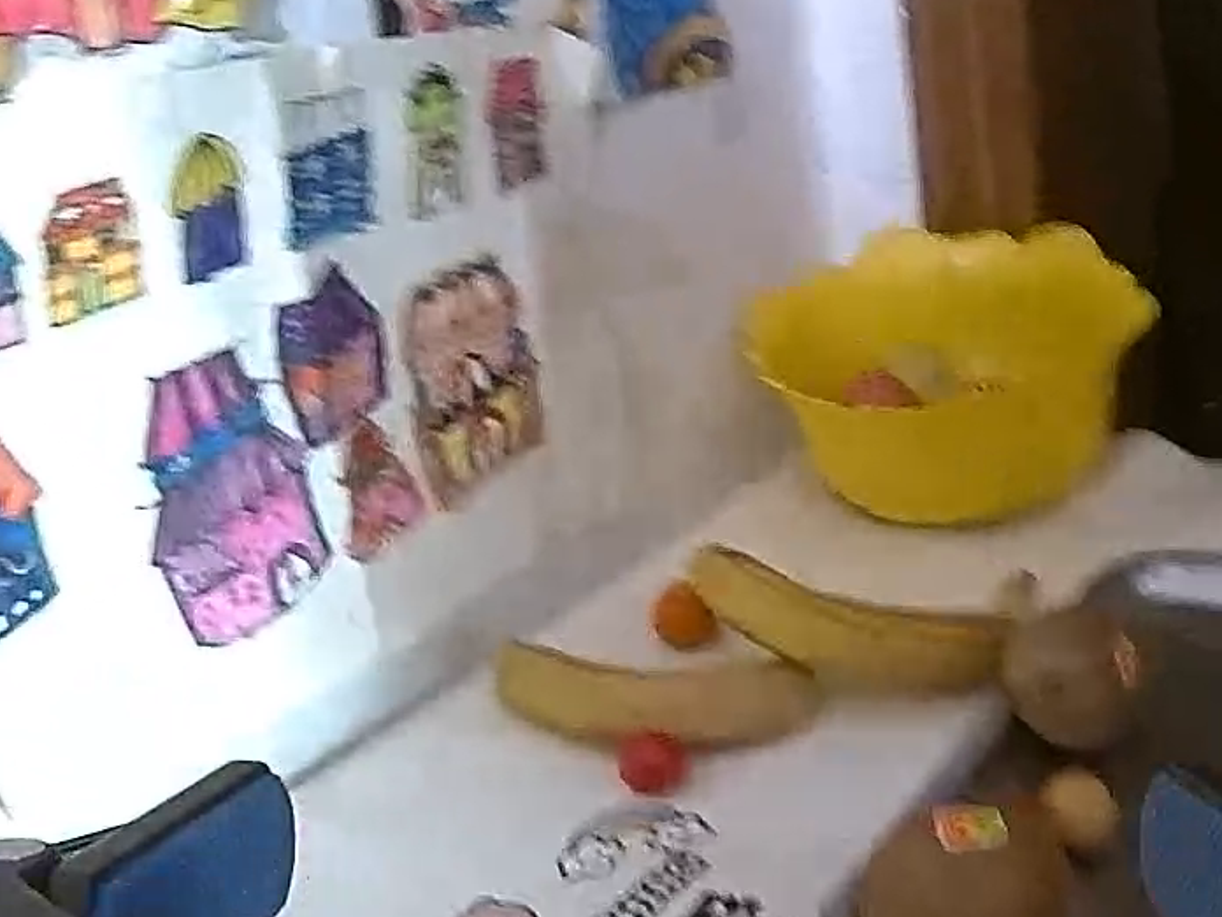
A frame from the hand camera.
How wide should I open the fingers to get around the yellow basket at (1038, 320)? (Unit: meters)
~0.186 m
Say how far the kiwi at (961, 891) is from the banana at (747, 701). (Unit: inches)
~6.3 in
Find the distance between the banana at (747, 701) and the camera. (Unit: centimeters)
~51.0 cm
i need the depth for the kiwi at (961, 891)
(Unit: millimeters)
~366 mm
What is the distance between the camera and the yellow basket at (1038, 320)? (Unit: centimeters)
~73.0 cm
